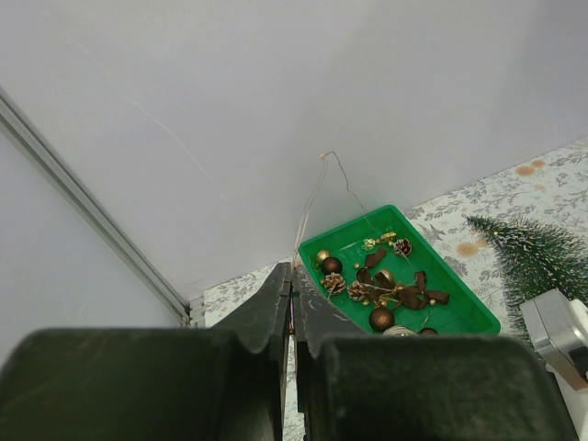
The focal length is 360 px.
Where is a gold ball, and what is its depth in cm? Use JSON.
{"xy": [323, 253], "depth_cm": 82.6}
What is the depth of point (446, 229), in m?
0.813
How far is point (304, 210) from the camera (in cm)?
81.9
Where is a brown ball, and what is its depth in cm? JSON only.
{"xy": [382, 321], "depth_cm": 65.3}
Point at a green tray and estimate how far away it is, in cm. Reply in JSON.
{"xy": [464, 314], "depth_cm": 64.9}
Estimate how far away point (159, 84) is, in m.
0.582
